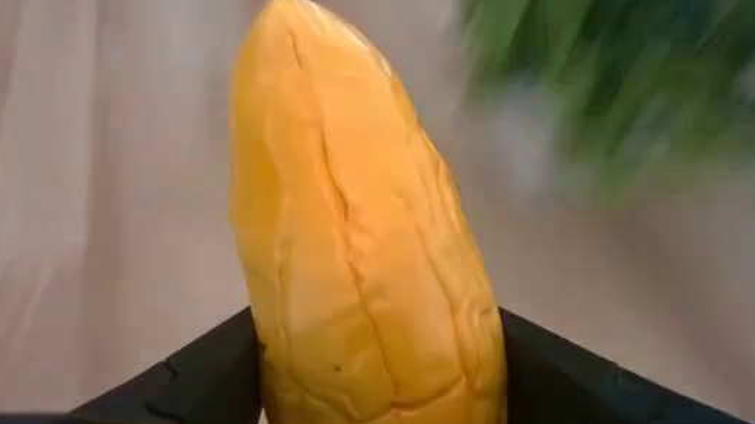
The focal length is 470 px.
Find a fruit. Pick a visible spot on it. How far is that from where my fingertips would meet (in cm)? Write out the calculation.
Where the fingertips would meet: at (385, 322), depth ≈ 10.9 cm
Fruit: at (366, 268), depth ≈ 7.7 cm
Forward = object depth - fingertip depth = 7.7 - 10.9 = -3.2 cm
Right of the fingertips ≈ -0.6 cm
Down from the fingertips ≈ -1.4 cm
Total distance = sqrt(forward^2 + right^2 + down^2) = sqrt((-3.2)^2 + (-0.6)^2 + (-1.4)^2) = 3.5 cm
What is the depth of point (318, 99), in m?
0.083
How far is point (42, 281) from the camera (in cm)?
20.3
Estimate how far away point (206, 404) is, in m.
0.063
